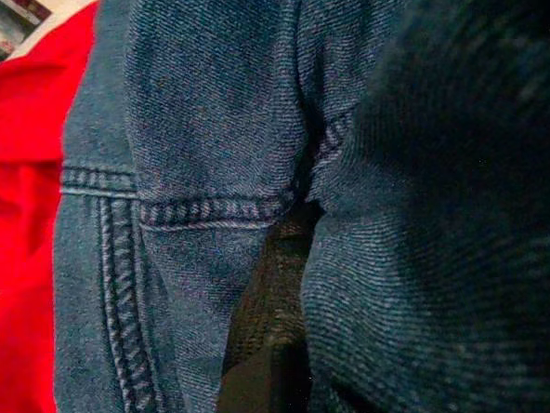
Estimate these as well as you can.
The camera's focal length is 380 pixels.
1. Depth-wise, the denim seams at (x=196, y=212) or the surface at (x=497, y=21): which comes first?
The surface at (x=497, y=21) is nearer.
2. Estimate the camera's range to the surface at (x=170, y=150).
The surface at (x=170, y=150) sits about 9.5 centimeters away.
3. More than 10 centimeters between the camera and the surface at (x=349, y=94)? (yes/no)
no
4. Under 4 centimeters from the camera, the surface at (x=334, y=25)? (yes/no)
no
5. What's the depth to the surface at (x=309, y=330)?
Approximately 6.2 centimeters.
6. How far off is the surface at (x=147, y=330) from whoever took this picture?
About 11.4 centimeters from the camera.
